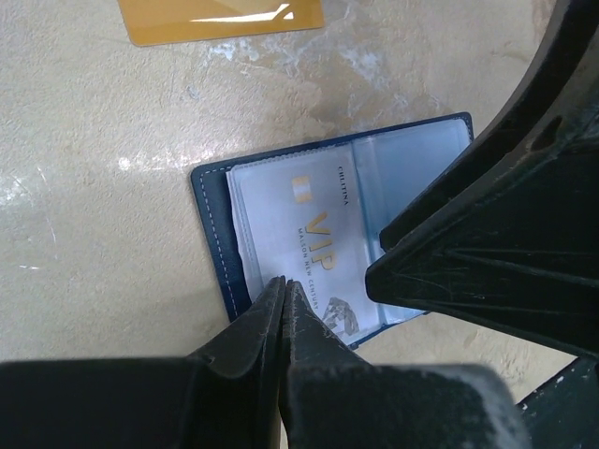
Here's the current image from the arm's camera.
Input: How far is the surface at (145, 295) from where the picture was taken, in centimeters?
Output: Roughly 14.3 cm.
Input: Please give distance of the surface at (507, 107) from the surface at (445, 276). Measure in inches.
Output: It comes to 2.7 in.
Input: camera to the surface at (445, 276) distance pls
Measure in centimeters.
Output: It's about 12.1 cm away.
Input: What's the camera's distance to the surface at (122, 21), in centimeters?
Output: Around 13.3 cm.
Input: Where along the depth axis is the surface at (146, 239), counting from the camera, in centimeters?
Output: Looks like 14.2 cm.
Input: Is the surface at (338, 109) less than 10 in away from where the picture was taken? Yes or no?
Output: Yes
